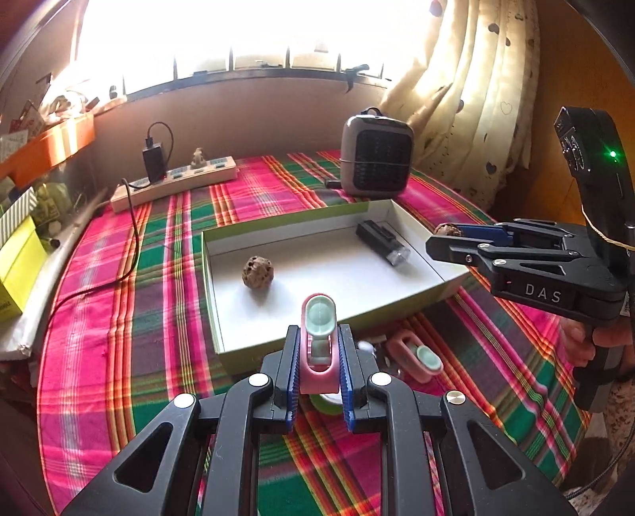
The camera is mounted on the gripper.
What's the grasp width for the pink clip seen at (318, 326)?
[1] 1.7 cm [2] 3.1 cm [3] 10.8 cm [4] 5.8 cm
1
